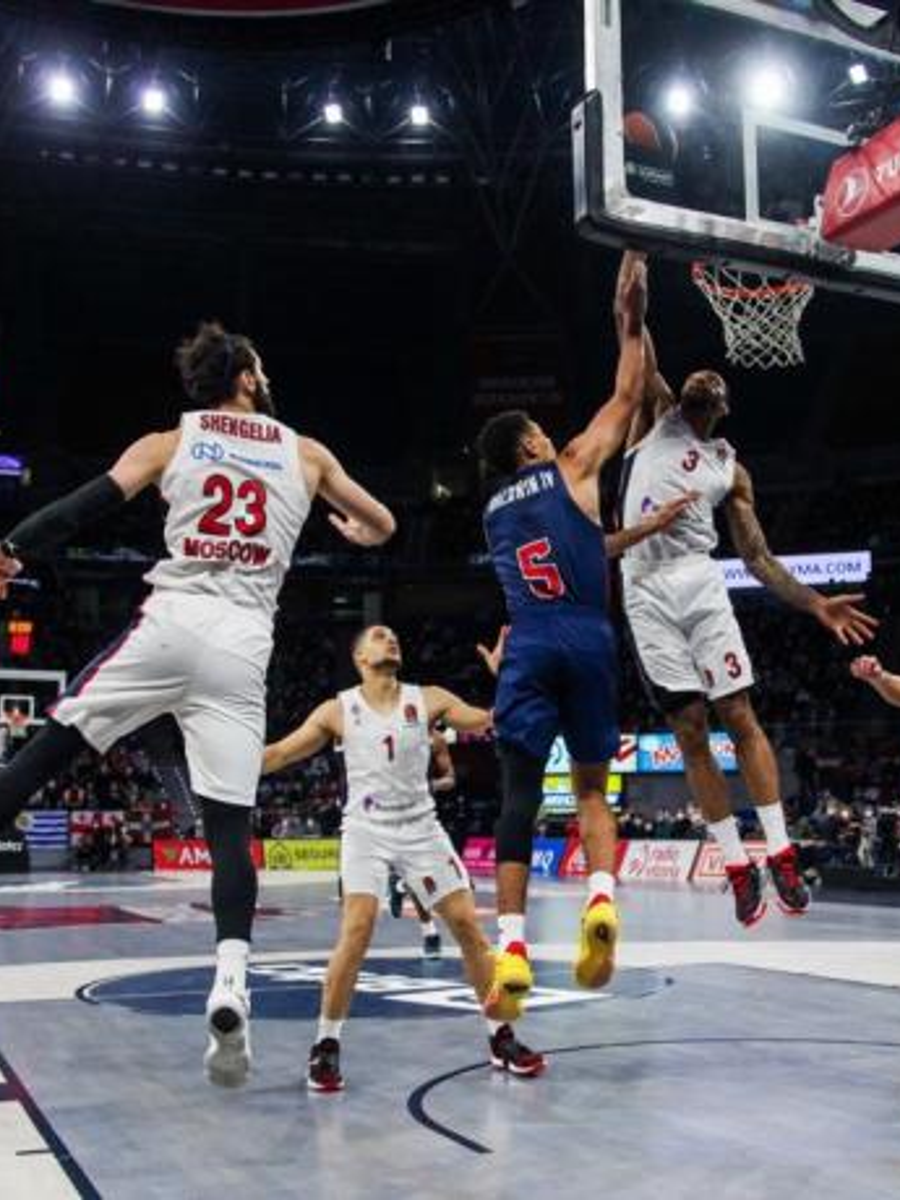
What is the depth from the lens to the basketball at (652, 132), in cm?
827.3
